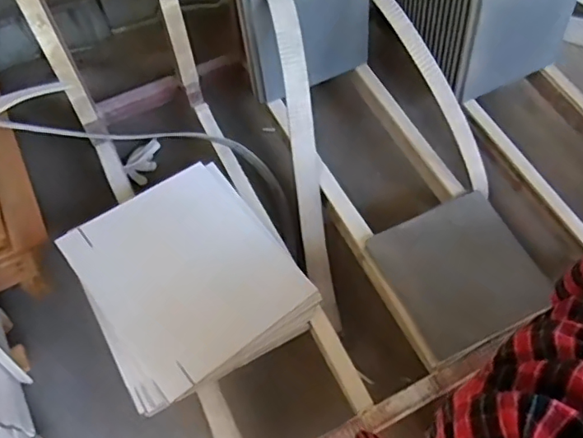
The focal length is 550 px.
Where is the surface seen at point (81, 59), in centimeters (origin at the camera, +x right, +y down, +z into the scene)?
(-67.2, -51.1, 175.2)

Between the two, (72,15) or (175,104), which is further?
(72,15)

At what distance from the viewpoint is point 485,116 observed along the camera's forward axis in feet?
4.532

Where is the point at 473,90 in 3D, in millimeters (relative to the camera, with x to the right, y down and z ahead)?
(582, -413, 1751)

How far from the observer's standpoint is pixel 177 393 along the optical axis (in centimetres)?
101.1

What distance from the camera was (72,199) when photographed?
1416mm

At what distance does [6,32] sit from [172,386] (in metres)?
1.290

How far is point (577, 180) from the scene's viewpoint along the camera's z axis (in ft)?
5.051

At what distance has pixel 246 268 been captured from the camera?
3.746 feet

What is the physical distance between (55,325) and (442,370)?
0.888m

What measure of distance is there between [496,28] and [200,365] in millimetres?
1275

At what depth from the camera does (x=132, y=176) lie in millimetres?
1546

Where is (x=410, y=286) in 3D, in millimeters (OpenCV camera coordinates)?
(253, 144, 1162)

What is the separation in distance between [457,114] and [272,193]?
489 mm

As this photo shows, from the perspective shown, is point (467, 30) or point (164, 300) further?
point (467, 30)

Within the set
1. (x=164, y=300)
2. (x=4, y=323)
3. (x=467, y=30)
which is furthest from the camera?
(x=467, y=30)

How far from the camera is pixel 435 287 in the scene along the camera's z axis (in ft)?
3.830

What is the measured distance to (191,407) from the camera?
3.971 feet

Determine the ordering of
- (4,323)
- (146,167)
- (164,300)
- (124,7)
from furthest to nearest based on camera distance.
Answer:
(124,7), (146,167), (4,323), (164,300)

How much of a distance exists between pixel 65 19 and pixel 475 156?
128.4 cm

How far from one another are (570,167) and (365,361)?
0.832 meters

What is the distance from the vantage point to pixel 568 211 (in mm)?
1245

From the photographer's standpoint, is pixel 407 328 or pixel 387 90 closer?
pixel 407 328
